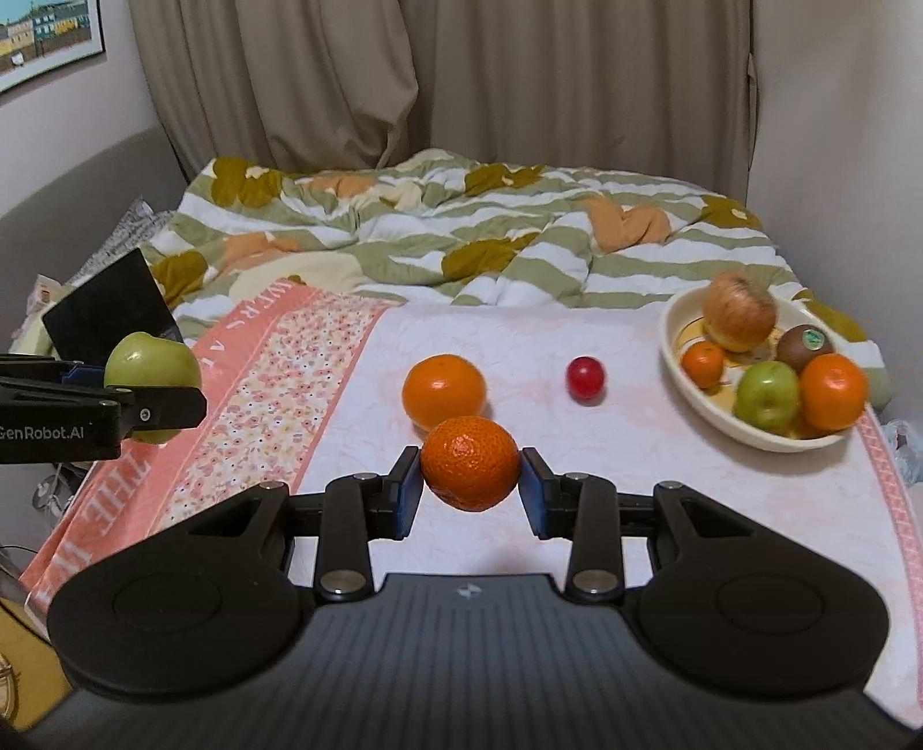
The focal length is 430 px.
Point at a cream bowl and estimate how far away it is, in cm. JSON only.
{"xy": [675, 370], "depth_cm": 28.7}
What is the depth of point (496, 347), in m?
0.370
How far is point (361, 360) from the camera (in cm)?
37.2
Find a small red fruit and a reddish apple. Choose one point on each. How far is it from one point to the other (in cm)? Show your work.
Small red fruit: at (586, 378), depth ≈ 31.0 cm
Reddish apple: at (740, 312), depth ≈ 29.8 cm
Difference across the image ≈ 14.3 cm
Depth difference = 31.0 - 29.8 = 1.2 cm
Straight-line distance = sqrt(difference across the image^2 + depth difference^2) = sqrt(14.3^2 + 1.2^2) = 14.4 cm
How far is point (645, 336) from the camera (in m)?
0.368
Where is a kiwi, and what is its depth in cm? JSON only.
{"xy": [802, 347], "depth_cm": 28.1}
